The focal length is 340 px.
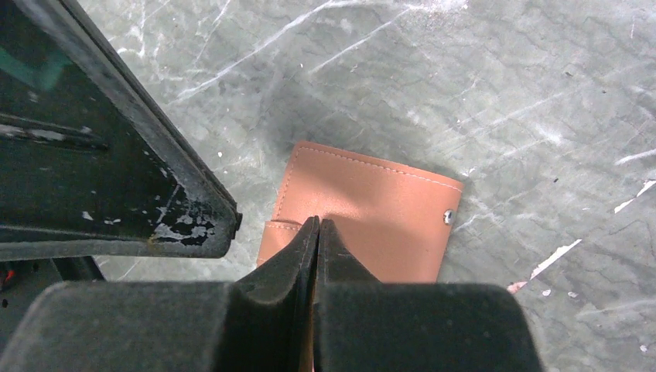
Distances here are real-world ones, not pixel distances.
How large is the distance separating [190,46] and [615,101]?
0.220 meters

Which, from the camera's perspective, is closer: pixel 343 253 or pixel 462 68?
pixel 343 253

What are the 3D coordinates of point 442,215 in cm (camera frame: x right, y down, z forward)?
(4.4, 1.2, 13.7)

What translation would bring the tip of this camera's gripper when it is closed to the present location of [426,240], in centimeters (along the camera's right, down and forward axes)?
(4.3, 0.4, -1.3)

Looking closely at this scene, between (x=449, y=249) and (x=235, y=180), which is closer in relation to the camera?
(x=449, y=249)

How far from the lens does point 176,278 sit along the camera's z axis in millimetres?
201

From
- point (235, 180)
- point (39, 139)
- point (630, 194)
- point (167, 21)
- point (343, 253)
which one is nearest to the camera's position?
point (39, 139)

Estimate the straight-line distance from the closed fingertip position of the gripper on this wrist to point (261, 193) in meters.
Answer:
0.050

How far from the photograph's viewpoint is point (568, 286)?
136 mm

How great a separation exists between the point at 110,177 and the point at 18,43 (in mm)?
27

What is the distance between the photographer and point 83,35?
62mm

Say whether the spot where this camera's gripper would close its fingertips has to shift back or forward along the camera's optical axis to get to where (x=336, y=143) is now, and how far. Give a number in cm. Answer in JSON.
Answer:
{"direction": "forward", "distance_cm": 2.2}

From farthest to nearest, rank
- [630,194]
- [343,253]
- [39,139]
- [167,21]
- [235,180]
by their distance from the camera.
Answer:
[167,21]
[235,180]
[630,194]
[343,253]
[39,139]

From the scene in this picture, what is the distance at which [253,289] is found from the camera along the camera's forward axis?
0.073m

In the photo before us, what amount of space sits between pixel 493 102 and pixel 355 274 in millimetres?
109

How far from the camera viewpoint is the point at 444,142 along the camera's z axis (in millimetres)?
155

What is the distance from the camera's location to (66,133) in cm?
6.4

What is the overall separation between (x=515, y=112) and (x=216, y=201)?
13.1 cm

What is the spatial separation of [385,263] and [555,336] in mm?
76

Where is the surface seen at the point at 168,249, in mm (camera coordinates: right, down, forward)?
(-39, 15, 78)

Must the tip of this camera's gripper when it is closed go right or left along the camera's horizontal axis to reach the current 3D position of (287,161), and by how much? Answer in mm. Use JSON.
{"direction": "left", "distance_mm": 19}

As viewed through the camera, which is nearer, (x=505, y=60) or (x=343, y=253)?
(x=343, y=253)

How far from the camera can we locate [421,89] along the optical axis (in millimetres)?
159

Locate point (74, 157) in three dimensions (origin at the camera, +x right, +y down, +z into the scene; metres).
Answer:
(-0.052, -0.005, 0.066)

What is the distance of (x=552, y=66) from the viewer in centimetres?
14.2

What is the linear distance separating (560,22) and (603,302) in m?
0.117

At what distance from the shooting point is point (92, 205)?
0.070 m
